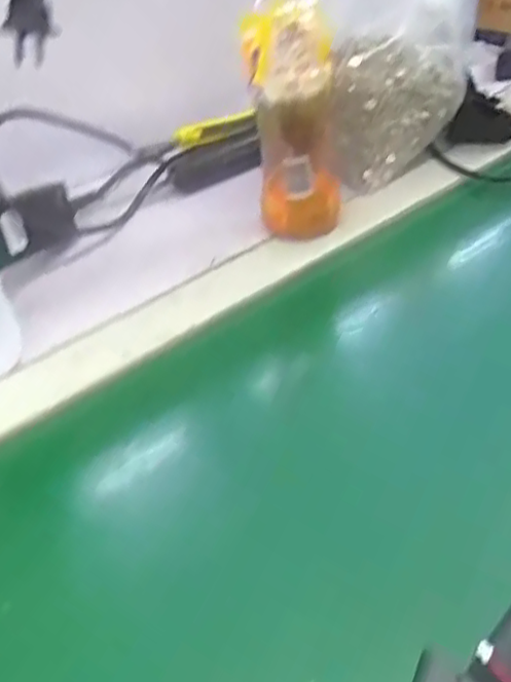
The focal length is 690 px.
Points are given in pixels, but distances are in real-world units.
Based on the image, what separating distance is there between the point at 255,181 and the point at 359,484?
0.472 m

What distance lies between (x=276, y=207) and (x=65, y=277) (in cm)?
23.3

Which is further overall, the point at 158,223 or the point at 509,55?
the point at 509,55

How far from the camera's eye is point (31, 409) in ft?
1.509

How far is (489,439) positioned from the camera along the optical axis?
847 mm

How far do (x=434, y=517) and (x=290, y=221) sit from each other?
52.5cm

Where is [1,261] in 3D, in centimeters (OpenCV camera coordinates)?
(-19.0, -6.0, 51.6)

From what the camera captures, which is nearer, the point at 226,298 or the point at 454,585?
the point at 226,298

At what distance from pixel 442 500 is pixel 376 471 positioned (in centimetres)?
9.1

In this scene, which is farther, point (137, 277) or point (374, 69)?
point (137, 277)

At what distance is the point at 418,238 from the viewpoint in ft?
2.256

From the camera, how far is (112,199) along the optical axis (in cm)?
64.5

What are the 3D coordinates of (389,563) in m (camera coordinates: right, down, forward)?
(0.181, 0.300, 0.940)

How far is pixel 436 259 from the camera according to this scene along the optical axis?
709mm

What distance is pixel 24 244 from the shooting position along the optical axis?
0.539 metres

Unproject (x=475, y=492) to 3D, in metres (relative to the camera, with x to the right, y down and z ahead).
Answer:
(0.279, 0.192, 0.875)

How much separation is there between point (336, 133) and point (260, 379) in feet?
1.187

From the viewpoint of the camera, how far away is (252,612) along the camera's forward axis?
37.44 inches

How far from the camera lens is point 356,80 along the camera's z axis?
597 millimetres

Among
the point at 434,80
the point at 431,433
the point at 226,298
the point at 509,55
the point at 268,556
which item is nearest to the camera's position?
the point at 226,298

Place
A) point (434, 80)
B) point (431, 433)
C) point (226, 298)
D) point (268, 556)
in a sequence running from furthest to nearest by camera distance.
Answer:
point (268, 556) → point (431, 433) → point (434, 80) → point (226, 298)

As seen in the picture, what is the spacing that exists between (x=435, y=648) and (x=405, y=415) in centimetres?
31.4

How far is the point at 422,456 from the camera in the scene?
883 millimetres
